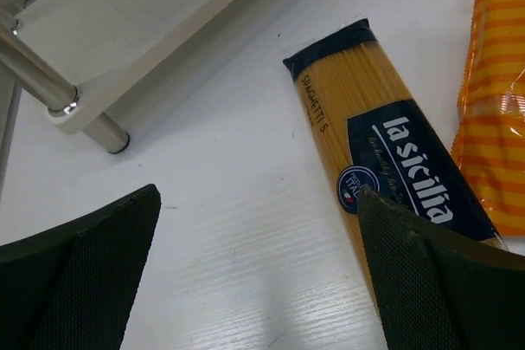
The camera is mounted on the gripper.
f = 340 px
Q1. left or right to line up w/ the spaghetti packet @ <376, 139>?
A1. right

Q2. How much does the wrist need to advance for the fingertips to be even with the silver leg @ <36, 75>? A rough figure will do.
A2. 4 inches

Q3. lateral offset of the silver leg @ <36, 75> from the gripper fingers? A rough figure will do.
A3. left: 6 inches

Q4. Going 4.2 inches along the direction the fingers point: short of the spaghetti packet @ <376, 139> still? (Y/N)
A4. N

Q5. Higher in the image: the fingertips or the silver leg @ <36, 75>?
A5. the silver leg @ <36, 75>

